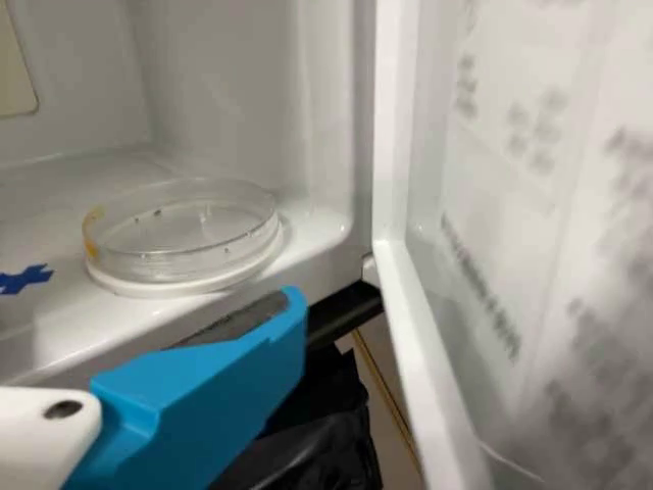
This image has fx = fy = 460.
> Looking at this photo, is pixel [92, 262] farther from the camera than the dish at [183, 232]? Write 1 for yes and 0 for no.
0
